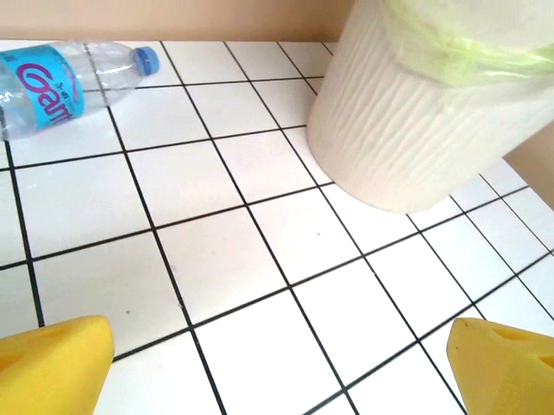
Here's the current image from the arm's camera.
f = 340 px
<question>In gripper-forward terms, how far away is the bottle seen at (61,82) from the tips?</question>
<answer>roughly 25.8 centimetres</answer>
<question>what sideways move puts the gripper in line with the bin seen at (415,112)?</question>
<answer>right 12.5 centimetres</answer>
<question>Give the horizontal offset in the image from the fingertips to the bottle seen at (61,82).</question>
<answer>left 19.8 centimetres</answer>
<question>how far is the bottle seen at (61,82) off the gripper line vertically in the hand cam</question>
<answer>up 3.9 centimetres</answer>
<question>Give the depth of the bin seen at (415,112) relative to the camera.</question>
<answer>roughly 31.2 centimetres</answer>
